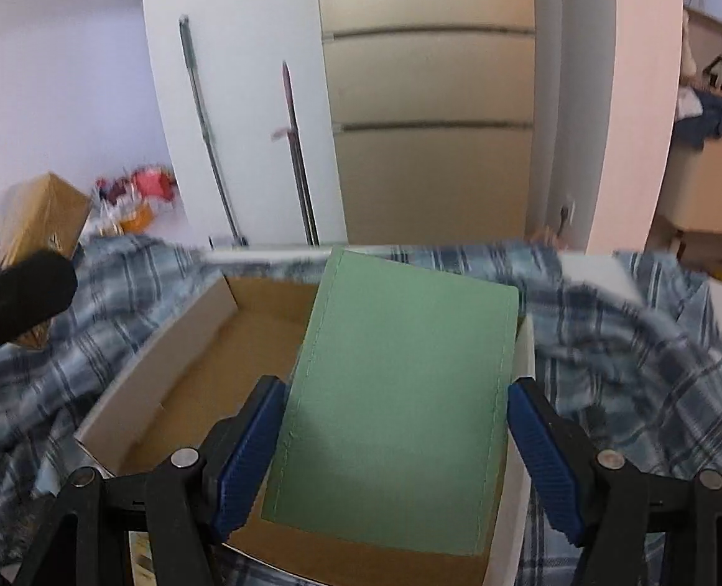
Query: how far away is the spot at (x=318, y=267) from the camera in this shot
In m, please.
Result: That's 0.373 m.
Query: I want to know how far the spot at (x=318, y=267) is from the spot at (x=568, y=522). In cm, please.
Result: 33.2 cm or so.
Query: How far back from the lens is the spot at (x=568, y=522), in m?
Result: Roughly 0.060 m from the viewpoint.
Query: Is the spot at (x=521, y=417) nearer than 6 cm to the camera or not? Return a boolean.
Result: false
